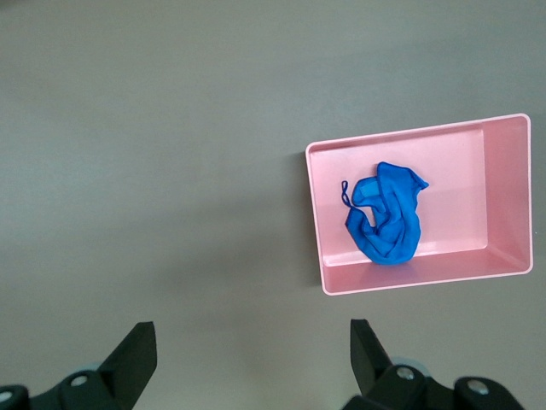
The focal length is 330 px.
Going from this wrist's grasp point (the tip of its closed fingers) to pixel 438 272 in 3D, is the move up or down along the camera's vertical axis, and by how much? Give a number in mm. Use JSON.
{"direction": "down", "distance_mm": 51}

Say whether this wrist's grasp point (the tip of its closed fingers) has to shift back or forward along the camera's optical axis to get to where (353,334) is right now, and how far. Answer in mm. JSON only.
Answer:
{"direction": "back", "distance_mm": 21}

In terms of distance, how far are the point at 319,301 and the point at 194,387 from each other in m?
0.323

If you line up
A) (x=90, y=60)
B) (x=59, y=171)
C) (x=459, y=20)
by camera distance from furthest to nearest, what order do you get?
(x=59, y=171) → (x=90, y=60) → (x=459, y=20)

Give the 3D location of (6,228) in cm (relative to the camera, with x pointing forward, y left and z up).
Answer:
(65.2, 53.6, -4.4)

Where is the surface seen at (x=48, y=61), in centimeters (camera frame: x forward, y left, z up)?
(59.1, 41.0, 26.1)

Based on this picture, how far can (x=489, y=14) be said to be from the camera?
1.746 feet

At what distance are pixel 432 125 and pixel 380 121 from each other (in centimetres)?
9.0

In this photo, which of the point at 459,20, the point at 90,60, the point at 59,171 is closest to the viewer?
the point at 459,20

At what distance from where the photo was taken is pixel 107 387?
0.355ft

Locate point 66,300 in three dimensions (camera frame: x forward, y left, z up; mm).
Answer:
(670, 427, -192)

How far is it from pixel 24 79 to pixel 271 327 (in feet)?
2.153

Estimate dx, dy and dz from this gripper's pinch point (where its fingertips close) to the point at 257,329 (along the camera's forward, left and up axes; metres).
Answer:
(0.490, 0.025, -0.184)

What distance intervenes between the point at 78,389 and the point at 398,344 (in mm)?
655

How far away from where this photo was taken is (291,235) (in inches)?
24.28

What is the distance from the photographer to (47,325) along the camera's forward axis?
683 mm

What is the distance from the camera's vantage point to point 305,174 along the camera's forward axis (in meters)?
0.596

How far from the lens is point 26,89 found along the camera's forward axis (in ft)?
1.975

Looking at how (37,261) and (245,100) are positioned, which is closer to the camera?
(245,100)

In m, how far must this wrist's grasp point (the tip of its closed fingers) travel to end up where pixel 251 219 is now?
0.455

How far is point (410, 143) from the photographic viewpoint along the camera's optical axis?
1.881 feet

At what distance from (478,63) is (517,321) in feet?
1.561

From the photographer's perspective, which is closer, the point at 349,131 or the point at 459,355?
the point at 349,131

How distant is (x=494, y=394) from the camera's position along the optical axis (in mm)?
92

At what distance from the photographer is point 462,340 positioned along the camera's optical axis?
630 mm

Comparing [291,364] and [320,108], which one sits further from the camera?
[291,364]

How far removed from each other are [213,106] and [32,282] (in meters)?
0.517
